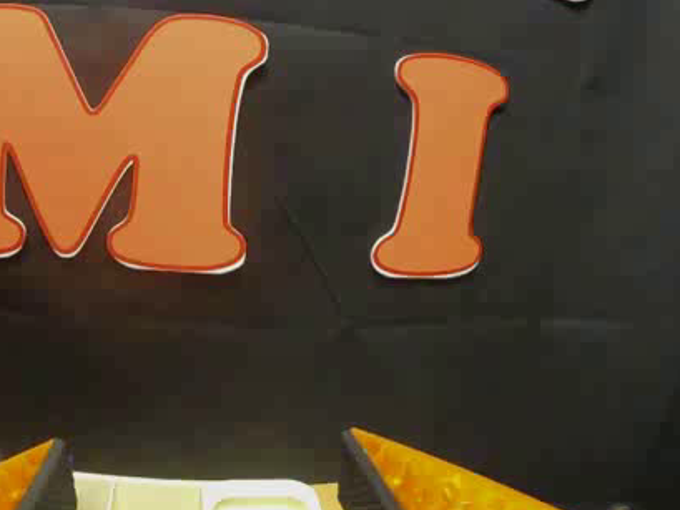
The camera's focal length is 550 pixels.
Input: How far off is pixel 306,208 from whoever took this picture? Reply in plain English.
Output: The depth at pixel 306,208 is 582 mm.
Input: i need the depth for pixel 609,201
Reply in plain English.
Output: From the lens, pixel 609,201 is about 727 mm away.
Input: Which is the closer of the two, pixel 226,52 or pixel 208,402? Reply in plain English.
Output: Of pixel 226,52 and pixel 208,402, the shallower in depth is pixel 226,52.
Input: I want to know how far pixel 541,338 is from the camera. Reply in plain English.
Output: The depth of pixel 541,338 is 749 mm.
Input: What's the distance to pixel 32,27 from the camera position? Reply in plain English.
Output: Measured from the camera, pixel 32,27 is 428 mm away.
